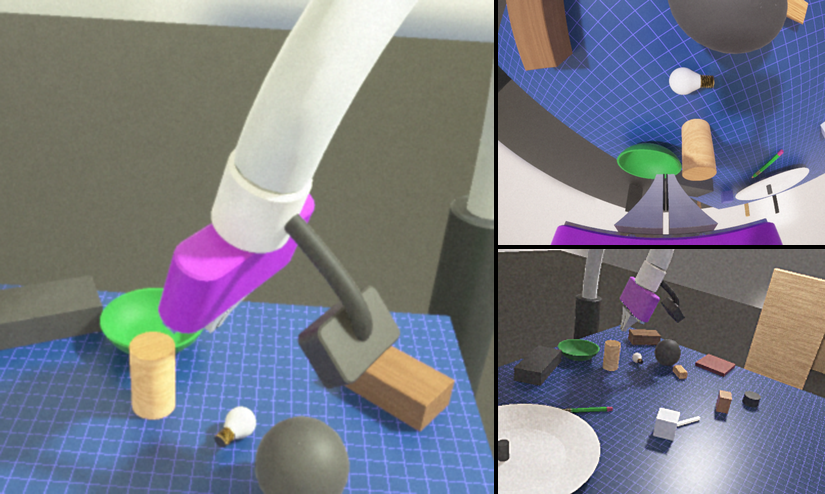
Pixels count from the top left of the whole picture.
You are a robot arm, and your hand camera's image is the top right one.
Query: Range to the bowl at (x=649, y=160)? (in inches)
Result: 9.9 inches from the camera.
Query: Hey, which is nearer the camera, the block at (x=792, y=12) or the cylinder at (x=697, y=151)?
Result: The nearer one is the block.
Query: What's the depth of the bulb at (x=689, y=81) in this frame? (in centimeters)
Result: The camera is 11.6 centimeters from the bulb at (x=689, y=81).
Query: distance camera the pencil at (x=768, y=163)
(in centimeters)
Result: Roughly 24.4 centimeters.
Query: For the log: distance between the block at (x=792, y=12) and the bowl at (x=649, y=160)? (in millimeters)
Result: ~269 millimeters
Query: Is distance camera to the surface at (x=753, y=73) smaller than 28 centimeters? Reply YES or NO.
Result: YES
